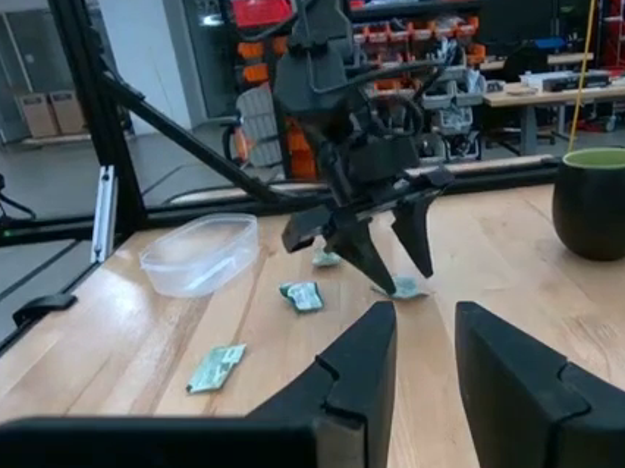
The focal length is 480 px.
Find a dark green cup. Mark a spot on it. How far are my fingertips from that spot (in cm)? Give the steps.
Where the fingertips would meet: pixel (422, 320), depth: about 10.9 cm
Dark green cup: pixel (613, 185), depth: about 46.3 cm
Forward = object depth - fingertip depth = 46.3 - 10.9 = 35.4 cm
Right of the fingertips: about 22.2 cm
Down from the fingertips: about -7.1 cm
Total distance = sqrt(forward^2 + right^2 + down^2) = sqrt(35.4^2 + 22.2^2 + (-7.1)^2) = 42.4 cm
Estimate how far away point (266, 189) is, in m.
0.76
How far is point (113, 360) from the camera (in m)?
0.42
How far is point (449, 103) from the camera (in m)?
2.31
